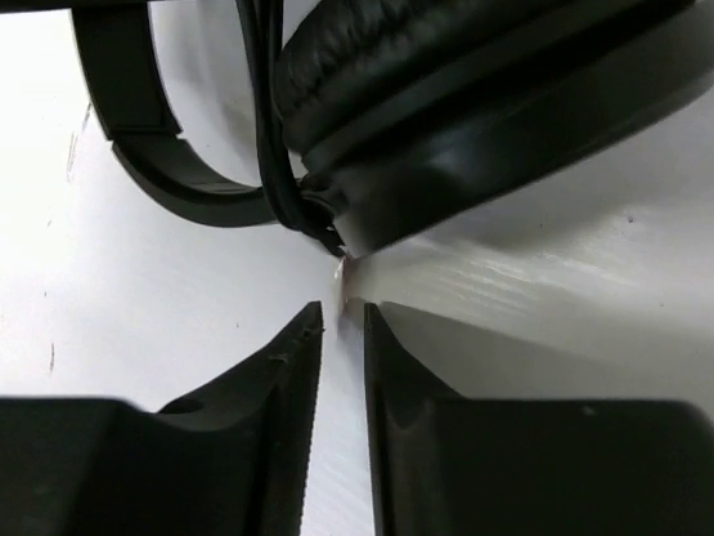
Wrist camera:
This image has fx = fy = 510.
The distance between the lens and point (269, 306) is 6.9 in.
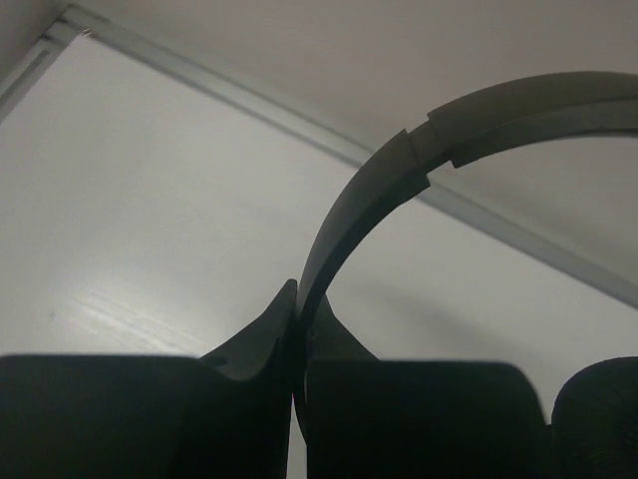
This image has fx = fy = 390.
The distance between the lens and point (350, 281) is 16.5 in.
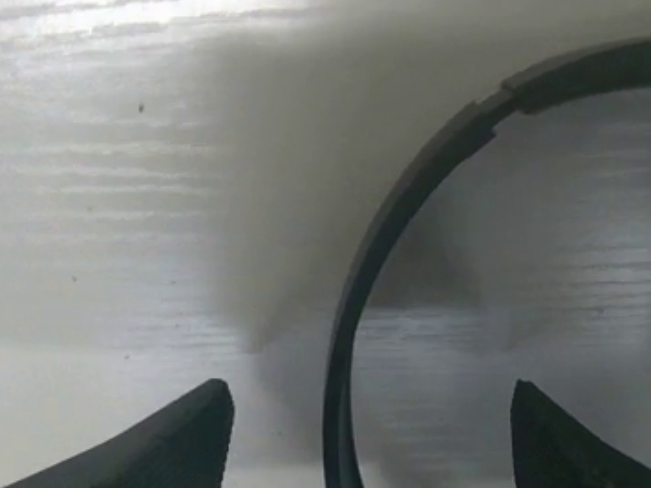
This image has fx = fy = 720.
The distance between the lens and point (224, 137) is 5.6 in.
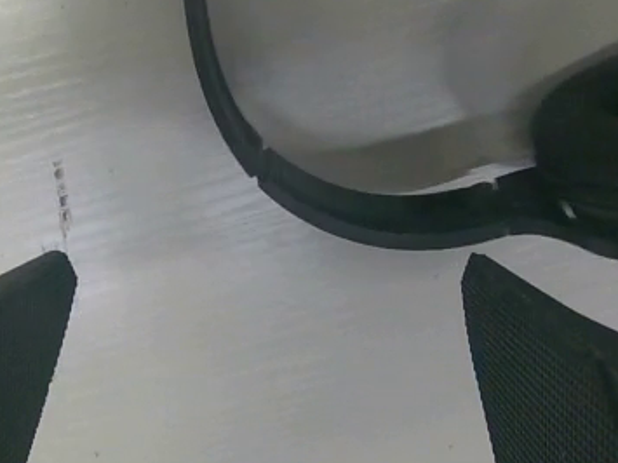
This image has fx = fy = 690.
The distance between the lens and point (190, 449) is 10.1 in.
